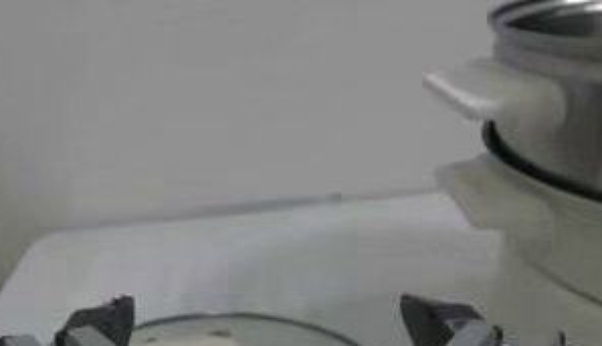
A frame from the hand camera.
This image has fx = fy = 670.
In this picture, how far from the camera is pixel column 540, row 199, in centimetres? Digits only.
33.9
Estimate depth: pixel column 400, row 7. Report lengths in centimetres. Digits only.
66.5
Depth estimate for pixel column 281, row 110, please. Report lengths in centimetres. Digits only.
68.9
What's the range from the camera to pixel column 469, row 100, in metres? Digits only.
0.328
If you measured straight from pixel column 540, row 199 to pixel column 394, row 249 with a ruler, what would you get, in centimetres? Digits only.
28.0
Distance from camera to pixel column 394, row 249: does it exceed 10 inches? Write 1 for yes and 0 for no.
1
